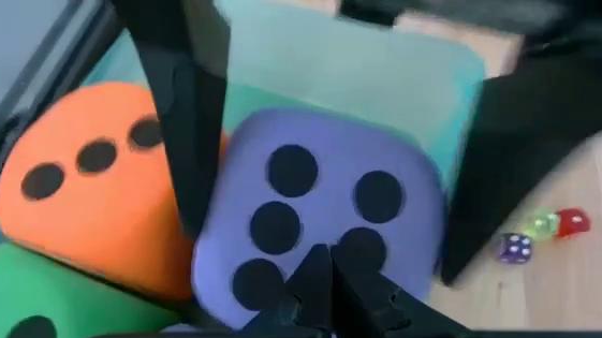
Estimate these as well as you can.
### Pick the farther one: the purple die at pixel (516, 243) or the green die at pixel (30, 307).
purple die

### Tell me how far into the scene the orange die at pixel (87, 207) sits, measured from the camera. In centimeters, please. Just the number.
11.8

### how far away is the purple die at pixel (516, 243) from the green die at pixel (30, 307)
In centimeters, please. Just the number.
21.6

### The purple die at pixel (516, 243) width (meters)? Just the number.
0.016

